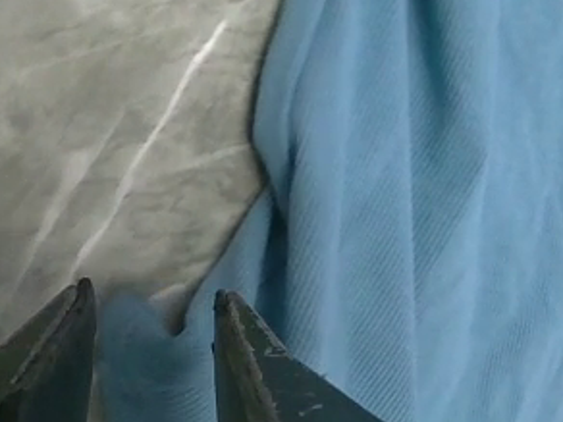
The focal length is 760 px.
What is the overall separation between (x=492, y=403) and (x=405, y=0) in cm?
15.3

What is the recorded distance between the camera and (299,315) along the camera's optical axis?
0.199 m

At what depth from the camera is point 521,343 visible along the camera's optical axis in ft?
0.965

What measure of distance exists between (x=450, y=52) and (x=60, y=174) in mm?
119

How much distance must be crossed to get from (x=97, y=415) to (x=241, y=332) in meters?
0.080

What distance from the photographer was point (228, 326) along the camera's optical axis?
0.123m

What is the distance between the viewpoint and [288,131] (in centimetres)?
20.3

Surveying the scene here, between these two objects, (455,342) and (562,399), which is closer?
(455,342)

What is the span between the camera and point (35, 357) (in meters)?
0.101

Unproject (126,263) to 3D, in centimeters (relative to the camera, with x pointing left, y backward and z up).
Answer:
(3.8, -18.0, -1.3)

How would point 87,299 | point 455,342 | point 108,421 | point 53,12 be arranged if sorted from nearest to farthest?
1. point 87,299
2. point 53,12
3. point 108,421
4. point 455,342

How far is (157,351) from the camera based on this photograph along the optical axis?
184 millimetres

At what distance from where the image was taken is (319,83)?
209mm

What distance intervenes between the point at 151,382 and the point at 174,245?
3.4cm

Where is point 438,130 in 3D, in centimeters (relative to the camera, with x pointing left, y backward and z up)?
(-4.7, -23.8, 2.5)

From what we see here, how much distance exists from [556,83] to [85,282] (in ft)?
0.646

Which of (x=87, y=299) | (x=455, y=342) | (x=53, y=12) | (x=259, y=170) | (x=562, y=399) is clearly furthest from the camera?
(x=562, y=399)

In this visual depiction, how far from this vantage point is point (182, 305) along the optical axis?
19.2 cm

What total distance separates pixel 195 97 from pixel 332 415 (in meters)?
0.114

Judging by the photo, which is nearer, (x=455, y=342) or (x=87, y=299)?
(x=87, y=299)

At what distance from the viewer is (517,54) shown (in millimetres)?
266

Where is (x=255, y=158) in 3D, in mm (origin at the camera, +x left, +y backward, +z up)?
(7, -201, 14)

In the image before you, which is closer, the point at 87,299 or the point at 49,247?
the point at 87,299
